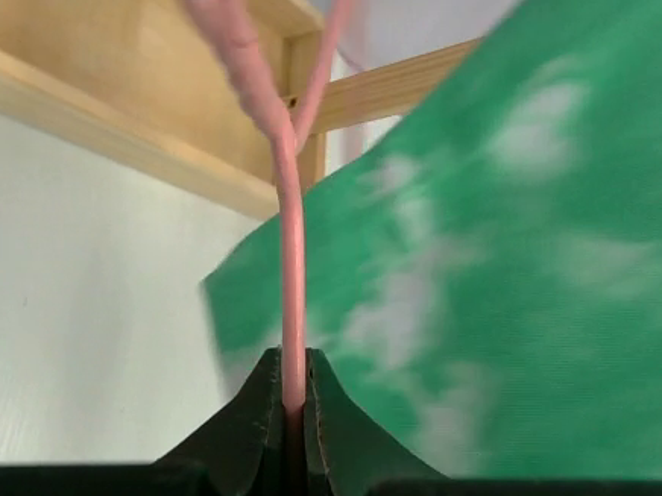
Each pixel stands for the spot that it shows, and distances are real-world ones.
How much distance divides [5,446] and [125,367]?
0.353 ft

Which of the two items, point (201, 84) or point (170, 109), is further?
point (201, 84)

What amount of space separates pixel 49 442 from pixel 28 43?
0.947 ft

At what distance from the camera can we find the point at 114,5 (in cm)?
49.4

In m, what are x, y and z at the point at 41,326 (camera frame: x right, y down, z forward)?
(-0.207, 0.056, 0.407)

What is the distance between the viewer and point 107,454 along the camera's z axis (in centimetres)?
43.2

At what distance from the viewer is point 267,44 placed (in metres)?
0.66

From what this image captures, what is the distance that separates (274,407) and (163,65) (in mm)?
489

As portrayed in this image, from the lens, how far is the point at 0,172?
0.40 metres

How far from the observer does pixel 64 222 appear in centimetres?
43.3

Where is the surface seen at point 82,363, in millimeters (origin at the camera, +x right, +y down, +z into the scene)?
(-186, 86, 428)

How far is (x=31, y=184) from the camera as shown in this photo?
416 millimetres

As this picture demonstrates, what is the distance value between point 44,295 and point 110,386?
0.286 feet

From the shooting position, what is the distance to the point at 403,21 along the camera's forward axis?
0.78 meters

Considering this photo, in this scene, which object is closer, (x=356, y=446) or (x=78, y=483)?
(x=78, y=483)

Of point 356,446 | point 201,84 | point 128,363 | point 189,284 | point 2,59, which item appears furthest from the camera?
point 201,84

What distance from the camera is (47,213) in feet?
1.39
